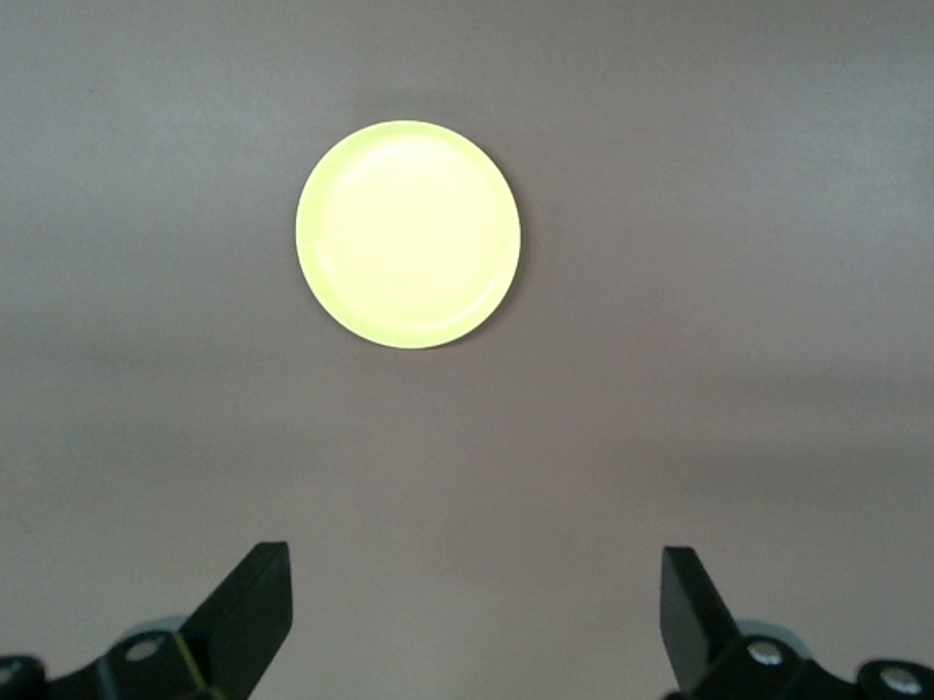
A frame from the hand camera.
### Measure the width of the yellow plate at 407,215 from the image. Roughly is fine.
The yellow plate at 407,215 is roughly 7in across.

